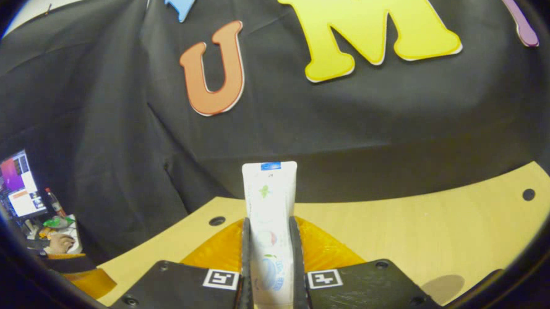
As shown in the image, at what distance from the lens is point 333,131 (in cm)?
41.2

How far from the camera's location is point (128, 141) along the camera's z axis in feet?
2.456

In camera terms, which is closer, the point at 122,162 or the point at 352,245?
the point at 352,245

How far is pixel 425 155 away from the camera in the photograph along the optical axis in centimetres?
32.1

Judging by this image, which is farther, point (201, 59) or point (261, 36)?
point (201, 59)

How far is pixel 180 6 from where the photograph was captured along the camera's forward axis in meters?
0.551

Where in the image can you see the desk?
(433, 240)

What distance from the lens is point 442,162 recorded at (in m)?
0.305

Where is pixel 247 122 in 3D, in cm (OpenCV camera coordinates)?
(-7.4, -9.7, 53.0)

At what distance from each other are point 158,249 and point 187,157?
1.406ft

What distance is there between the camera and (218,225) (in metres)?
0.494

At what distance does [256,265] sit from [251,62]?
518mm

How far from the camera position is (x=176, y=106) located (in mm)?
706

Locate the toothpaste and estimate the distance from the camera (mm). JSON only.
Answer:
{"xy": [270, 227], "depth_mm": 132}

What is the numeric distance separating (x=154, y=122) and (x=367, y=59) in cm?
87.6

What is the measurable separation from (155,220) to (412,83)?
3.788 feet

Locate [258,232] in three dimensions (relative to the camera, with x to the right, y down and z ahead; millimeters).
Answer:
(-11, 63, 130)

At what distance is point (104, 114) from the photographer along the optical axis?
2.136 feet

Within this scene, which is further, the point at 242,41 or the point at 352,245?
the point at 242,41
